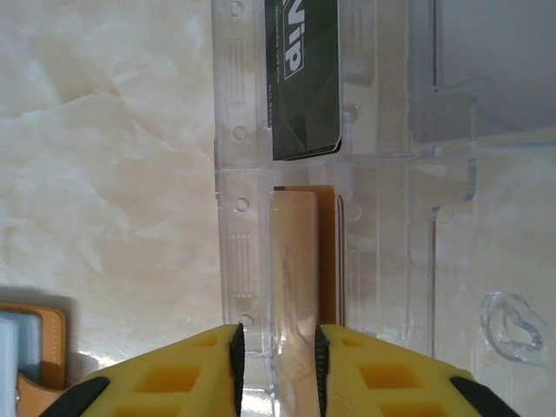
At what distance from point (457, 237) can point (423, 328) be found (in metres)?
0.051

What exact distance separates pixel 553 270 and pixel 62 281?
25.9 centimetres

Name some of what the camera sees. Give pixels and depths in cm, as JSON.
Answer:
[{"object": "dark card", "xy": [304, 78], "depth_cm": 10.9}, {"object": "tan card", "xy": [295, 252], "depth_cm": 10.8}]

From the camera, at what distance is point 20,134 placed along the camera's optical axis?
18.0 cm

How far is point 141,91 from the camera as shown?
0.175 m

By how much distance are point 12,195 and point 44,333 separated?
76 mm

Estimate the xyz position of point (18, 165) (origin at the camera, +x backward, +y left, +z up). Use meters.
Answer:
(-0.181, 0.139, 0.025)

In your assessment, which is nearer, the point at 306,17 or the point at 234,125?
the point at 306,17

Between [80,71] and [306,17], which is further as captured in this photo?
[80,71]

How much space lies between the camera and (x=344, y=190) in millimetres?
174

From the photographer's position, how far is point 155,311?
7.24 inches

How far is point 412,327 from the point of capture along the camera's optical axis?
178 millimetres

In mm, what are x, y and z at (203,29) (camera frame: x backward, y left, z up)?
(-171, 38, 93)

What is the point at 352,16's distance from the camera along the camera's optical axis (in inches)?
6.61

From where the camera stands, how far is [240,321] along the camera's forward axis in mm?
179

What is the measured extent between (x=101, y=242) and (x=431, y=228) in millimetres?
173

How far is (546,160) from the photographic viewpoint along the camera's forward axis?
16.9 centimetres
